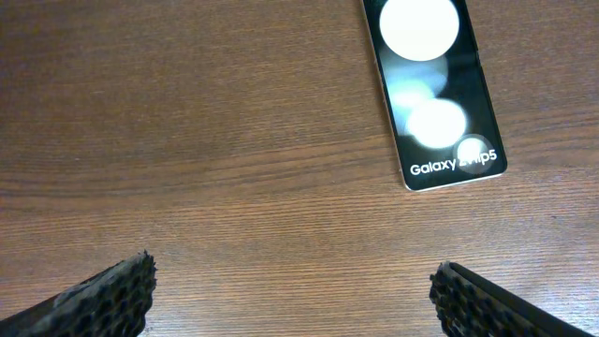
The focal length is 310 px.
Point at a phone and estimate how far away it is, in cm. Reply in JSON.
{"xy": [437, 99], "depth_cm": 21.3}
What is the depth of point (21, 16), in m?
0.249
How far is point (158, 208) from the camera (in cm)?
22.5
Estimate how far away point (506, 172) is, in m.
0.211
